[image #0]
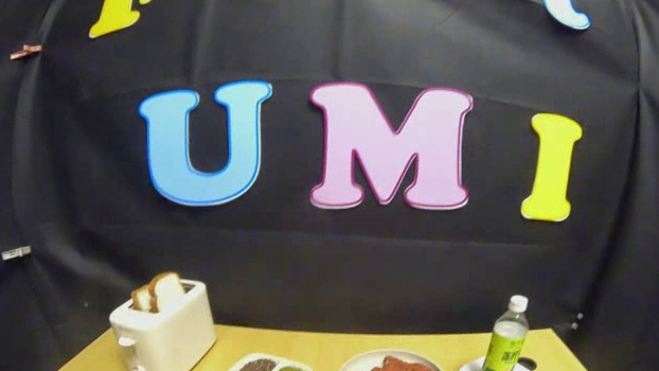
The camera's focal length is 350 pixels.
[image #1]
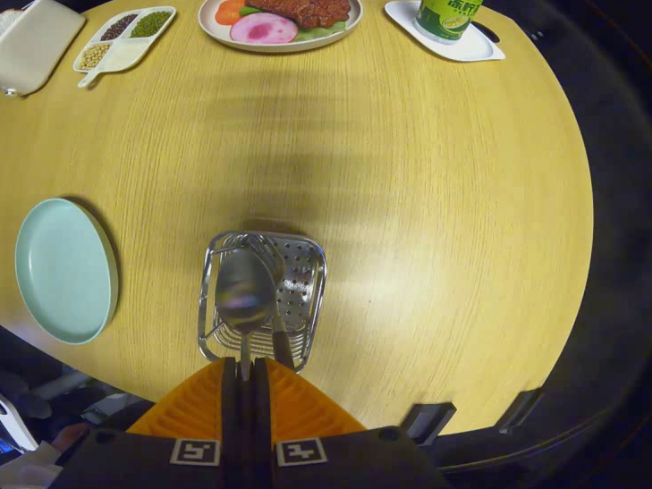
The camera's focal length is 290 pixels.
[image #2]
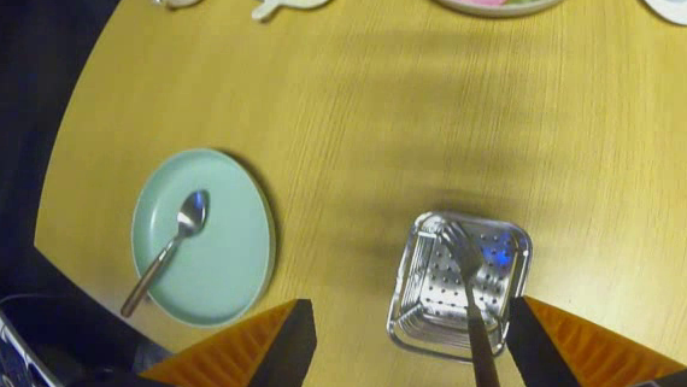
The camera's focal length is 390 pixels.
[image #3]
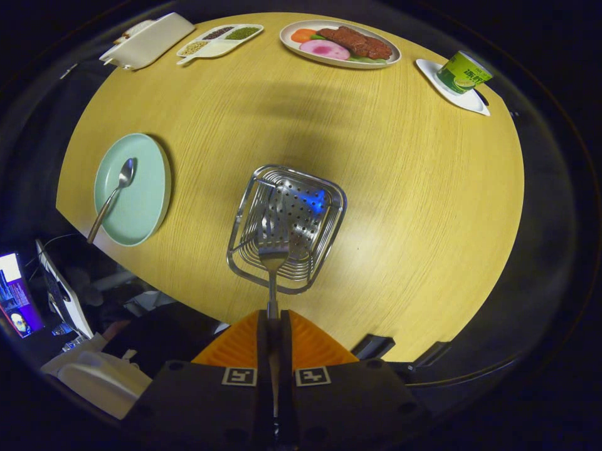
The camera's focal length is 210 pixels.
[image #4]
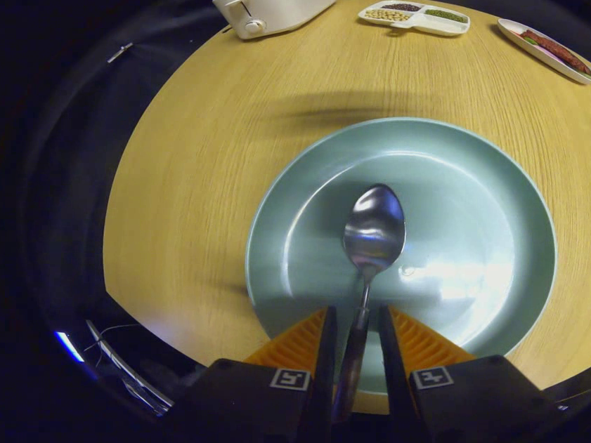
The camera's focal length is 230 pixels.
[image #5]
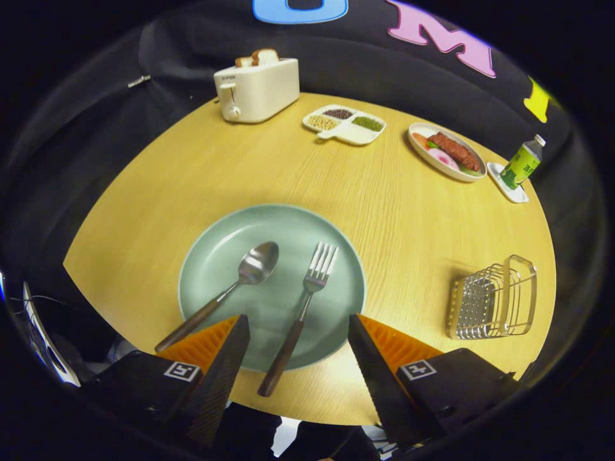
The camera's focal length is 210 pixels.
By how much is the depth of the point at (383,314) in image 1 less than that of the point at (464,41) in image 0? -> 499 millimeters
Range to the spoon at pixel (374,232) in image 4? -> 128 millimeters
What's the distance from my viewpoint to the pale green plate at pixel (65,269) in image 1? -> 253 millimeters
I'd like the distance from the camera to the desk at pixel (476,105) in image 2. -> 321 millimeters
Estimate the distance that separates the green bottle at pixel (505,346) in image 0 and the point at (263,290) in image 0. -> 579 millimeters
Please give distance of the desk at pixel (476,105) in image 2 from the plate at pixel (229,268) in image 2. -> 296 millimeters
